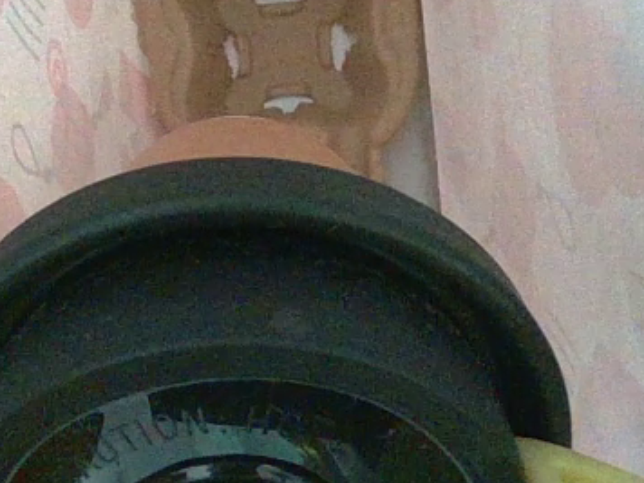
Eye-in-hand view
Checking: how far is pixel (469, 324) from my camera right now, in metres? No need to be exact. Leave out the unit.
0.09
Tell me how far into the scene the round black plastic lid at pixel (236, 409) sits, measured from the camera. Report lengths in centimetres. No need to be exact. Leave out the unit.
7
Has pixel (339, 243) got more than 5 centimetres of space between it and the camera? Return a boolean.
True
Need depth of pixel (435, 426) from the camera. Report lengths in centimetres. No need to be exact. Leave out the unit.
7
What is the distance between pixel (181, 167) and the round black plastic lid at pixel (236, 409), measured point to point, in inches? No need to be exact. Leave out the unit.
1
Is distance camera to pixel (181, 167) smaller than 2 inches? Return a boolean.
False
